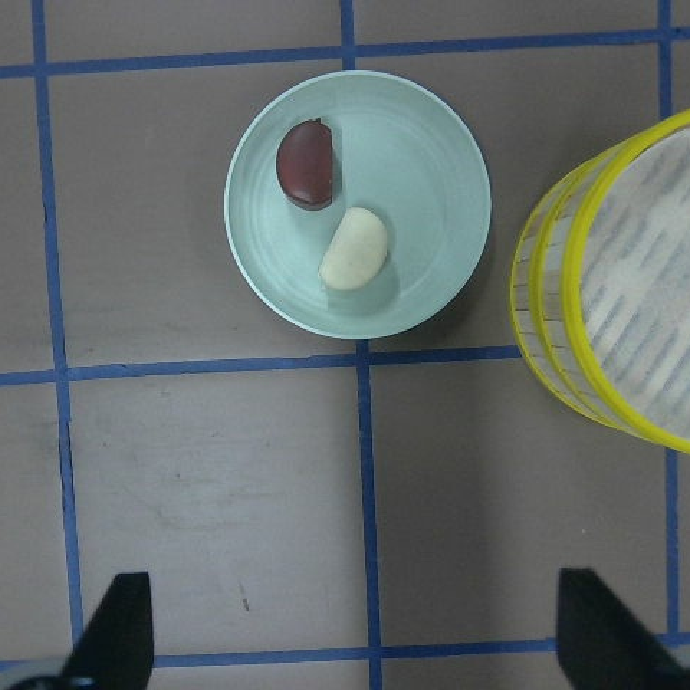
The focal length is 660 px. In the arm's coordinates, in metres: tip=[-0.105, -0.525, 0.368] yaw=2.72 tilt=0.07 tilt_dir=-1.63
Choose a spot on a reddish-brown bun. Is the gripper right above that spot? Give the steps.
Reddish-brown bun: at (306, 163)
Going straight down, the gripper lands at: (326, 400)
Error right in the picture ≈ -0.013 m
Error up in the picture ≈ 0.177 m
Picture right, in the arm's axes = (cos(yaw), sin(yaw)) = (cos(2.72), sin(2.72)) = (-0.912, 0.409)
Picture up, in the arm's axes = (-sin(yaw), cos(yaw)) = (-0.409, -0.912)
Move = error right · picture right + error up · picture up = -0.013 · (-0.912, 0.409) + 0.177 · (-0.409, -0.912) = (-0.061, -0.167) m
New position = tip + move = (-0.105, -0.525) + (-0.061, -0.167) = (-0.166, -0.692) m
Distance to move = √((-0.061)² + (-0.167)²) = 0.178 m
Lined up (within 0.02 m)? 0.178 ≥ 0.02, so no
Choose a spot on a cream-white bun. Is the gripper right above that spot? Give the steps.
Cream-white bun: at (355, 249)
Going straight down, the gripper lands at: (326, 400)
Error right in the picture ≈ 0.022 m
Error up in the picture ≈ 0.115 m
Picture right, in the arm's axes = (cos(yaw), sin(yaw)) = (cos(2.72), sin(2.72)) = (-0.912, 0.409)
Picture up, in the arm's axes = (-sin(yaw), cos(yaw)) = (-0.409, -0.912)
Move = error right · picture right + error up · picture up = 0.022 · (-0.912, 0.409) + 0.115 · (-0.409, -0.912) = (-0.067, -0.096) m
New position = tip + move = (-0.105, -0.525) + (-0.067, -0.096) = (-0.172, -0.621) m
Distance to move = √((-0.067)² + (-0.096)²) = 0.117 m
Lined up (within 0.02 m)? 0.117 ≥ 0.02, so no
